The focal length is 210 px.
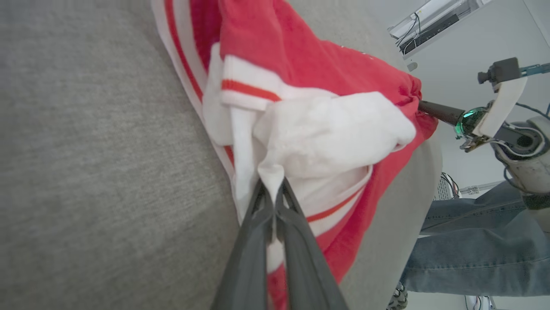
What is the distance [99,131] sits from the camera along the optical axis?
8.3cm

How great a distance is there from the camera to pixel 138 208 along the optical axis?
0.271 feet

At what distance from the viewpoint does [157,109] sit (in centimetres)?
9.8

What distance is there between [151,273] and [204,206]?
31mm

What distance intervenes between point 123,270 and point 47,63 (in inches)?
3.42

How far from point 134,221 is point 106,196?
1.4 centimetres

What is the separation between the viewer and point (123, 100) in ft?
0.301

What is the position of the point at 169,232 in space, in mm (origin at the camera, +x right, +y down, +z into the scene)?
(-43, 36, 86)

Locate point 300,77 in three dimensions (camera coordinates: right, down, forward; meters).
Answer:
(0.020, -0.051, 0.157)

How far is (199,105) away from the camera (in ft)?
0.353

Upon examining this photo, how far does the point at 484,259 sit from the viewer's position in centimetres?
59.0

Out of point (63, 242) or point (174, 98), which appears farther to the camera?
point (174, 98)

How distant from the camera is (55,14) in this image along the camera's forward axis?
3.44 inches

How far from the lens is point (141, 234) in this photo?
0.081m

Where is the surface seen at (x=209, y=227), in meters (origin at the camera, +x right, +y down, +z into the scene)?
(-0.029, 0.037, 0.096)

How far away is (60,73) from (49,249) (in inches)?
2.63

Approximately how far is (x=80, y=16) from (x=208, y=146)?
83 mm

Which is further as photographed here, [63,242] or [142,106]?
[142,106]

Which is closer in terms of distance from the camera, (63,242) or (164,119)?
(63,242)

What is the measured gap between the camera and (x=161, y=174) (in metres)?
0.091

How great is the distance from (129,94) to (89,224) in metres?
0.055
